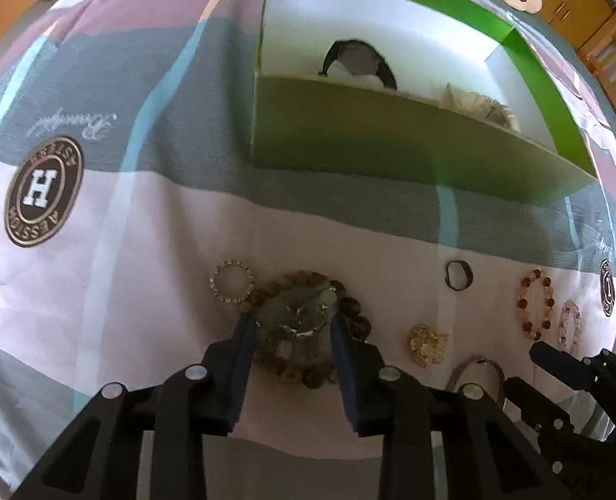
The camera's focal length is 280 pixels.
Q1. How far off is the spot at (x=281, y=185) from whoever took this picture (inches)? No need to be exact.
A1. Roughly 6 in from the viewpoint.

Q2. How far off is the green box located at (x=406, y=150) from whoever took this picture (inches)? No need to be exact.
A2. Roughly 5 in from the viewpoint.

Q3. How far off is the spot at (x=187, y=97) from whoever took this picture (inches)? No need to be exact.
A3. Roughly 6 in from the viewpoint.

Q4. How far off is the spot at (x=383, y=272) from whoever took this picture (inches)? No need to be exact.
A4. Roughly 6 in from the viewpoint.

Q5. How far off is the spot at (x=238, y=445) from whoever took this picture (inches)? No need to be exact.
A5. Roughly 5 in from the viewpoint.

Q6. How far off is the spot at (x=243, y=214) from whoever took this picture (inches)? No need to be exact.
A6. Roughly 6 in from the viewpoint.

